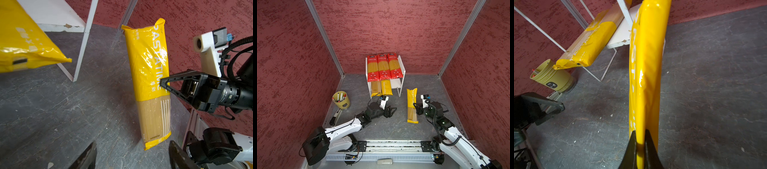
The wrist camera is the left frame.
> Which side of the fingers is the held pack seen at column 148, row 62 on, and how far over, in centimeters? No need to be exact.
right 4
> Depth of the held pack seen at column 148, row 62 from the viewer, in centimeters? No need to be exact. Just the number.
21
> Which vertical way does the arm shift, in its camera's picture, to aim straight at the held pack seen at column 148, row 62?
up
